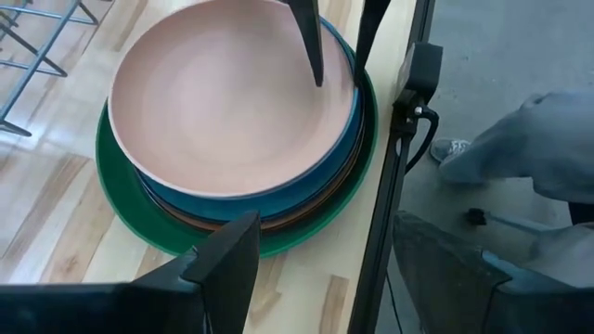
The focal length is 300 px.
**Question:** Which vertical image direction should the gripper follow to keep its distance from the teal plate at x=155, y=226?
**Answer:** Up

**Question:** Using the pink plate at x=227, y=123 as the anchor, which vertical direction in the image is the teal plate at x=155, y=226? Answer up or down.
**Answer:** Down

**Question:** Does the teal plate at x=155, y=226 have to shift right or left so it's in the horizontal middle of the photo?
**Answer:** Right

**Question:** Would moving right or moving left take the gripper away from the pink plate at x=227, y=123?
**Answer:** Right

